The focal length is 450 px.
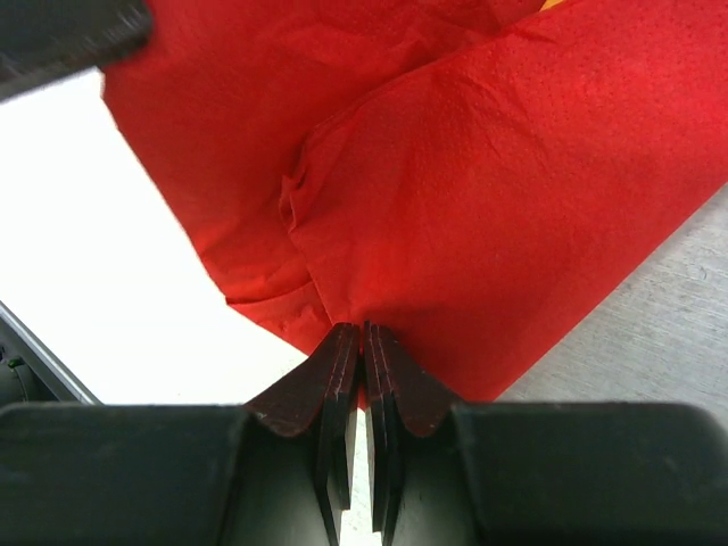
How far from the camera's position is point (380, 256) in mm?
133

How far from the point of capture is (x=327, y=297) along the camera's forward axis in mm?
140

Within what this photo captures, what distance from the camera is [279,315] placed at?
0.15m

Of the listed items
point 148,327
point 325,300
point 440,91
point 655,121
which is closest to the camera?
point 655,121

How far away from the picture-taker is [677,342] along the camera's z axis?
0.11m

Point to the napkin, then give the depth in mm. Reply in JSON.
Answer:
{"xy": [489, 193], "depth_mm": 114}

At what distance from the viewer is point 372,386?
0.10 m

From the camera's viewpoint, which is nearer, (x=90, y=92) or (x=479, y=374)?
(x=479, y=374)

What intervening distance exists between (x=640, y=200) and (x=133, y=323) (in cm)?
25.8

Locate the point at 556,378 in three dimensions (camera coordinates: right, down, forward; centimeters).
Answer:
(5.4, 3.0, 12.4)

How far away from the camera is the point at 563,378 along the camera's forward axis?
0.12 metres

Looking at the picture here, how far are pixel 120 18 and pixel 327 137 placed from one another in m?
0.06

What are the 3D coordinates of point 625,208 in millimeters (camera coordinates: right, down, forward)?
(60, -14, 101)

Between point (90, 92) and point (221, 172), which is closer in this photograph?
point (221, 172)

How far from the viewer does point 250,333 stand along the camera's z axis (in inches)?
7.82

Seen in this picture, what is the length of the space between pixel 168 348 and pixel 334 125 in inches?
6.77

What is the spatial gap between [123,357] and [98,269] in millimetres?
58

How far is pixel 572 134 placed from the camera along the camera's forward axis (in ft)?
0.33
